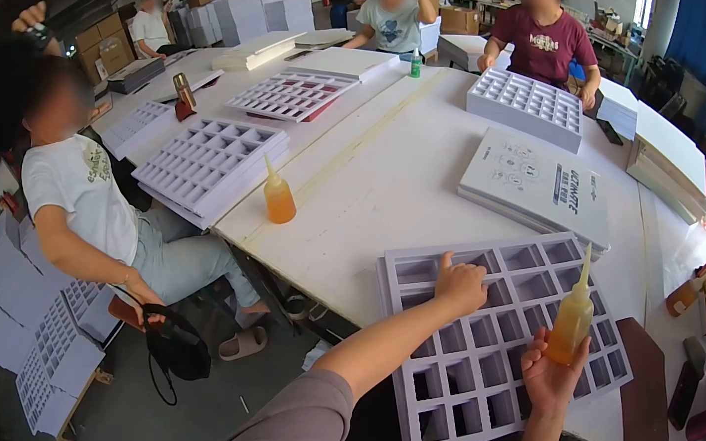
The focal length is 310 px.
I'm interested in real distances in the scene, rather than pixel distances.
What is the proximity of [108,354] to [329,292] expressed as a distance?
1.401 metres

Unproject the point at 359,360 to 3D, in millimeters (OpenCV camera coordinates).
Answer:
(7, 152, 307)

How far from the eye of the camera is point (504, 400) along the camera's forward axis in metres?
0.361

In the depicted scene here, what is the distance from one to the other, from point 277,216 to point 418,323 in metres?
0.417

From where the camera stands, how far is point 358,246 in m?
0.628

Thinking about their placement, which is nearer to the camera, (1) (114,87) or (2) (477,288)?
(2) (477,288)

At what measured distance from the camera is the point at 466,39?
6.110ft

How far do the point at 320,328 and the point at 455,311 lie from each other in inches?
33.89

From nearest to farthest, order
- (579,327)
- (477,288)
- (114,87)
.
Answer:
(579,327) < (477,288) < (114,87)

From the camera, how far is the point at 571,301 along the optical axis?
1.119 feet

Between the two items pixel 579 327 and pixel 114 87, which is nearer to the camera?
pixel 579 327

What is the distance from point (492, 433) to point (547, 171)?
67.3cm

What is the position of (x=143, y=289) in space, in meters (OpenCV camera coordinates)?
(-0.473, 0.145, 0.555)

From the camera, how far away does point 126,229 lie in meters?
0.680

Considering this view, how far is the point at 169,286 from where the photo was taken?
761mm

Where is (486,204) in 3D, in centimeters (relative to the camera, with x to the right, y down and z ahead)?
(31.5, -4.2, 67.4)

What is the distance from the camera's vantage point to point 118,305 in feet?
2.468

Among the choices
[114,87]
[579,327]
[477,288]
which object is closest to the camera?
[579,327]

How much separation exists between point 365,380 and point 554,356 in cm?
30.2

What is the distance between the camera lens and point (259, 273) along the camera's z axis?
922 mm

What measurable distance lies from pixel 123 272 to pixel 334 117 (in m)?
0.770

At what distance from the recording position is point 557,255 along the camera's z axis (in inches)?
22.14

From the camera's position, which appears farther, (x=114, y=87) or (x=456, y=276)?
(x=114, y=87)
